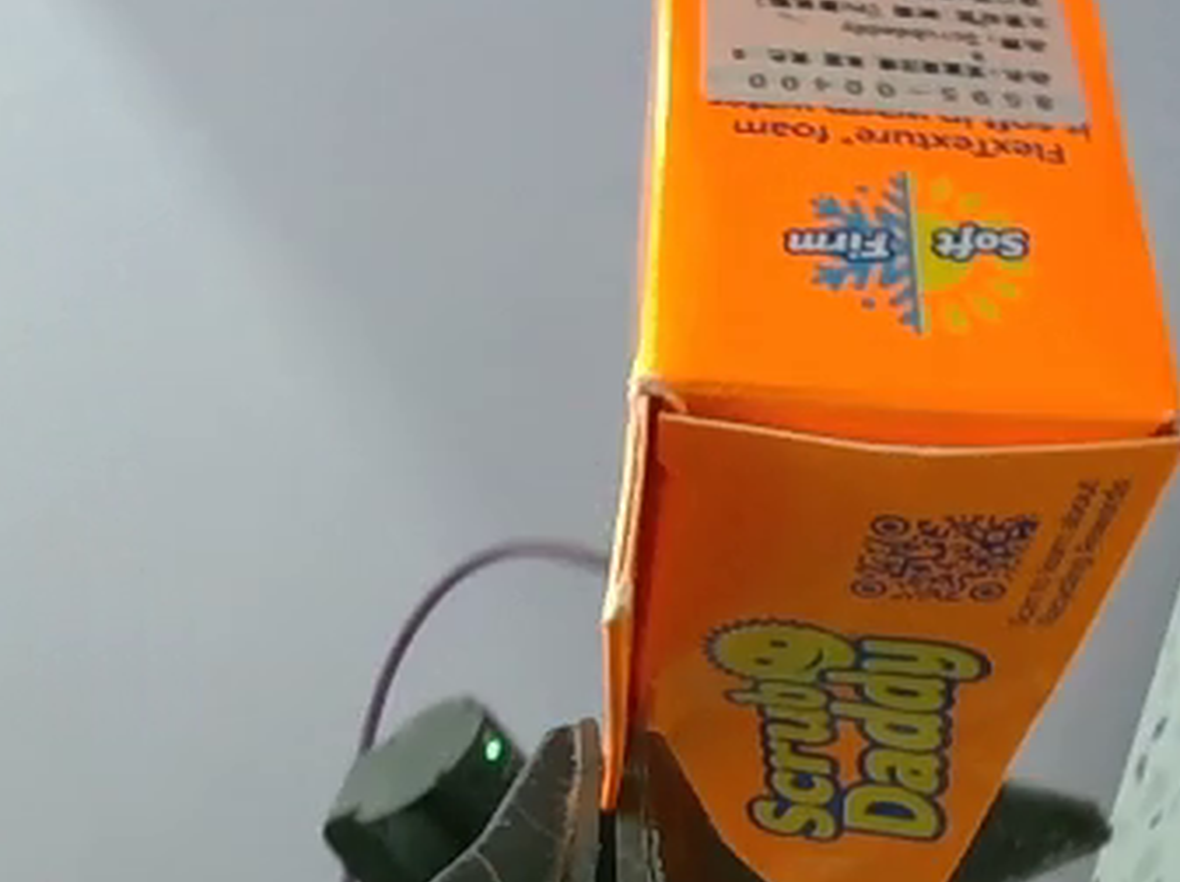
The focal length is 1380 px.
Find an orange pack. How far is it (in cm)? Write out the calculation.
Location: (901, 435)
Endpoints: (642, 312), (1172, 355)
Apparent span = √((1172 − 642)² + (355 − 312)²) = 532 px
Physical span ≈ 4.1 cm
Distance from the camera = focal length × physical span / apparent span = 1380 × 4.1 / 532 = 10.6 cm
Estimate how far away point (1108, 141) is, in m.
0.115
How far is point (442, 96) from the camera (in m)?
0.873
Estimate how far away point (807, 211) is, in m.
0.111
